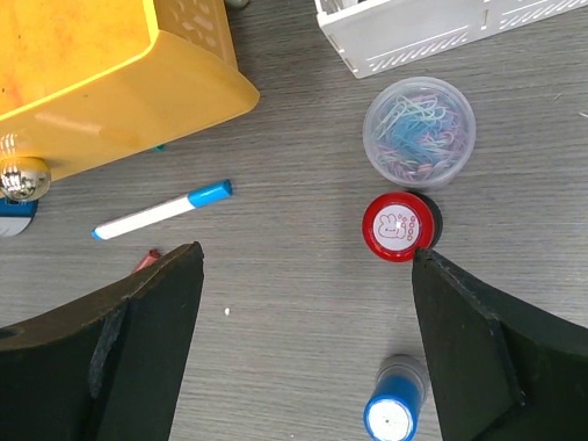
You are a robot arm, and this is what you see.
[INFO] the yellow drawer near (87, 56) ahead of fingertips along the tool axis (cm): 14.1
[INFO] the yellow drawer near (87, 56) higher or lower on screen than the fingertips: higher
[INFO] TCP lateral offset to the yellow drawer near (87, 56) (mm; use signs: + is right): -123
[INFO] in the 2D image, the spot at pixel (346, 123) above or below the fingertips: above
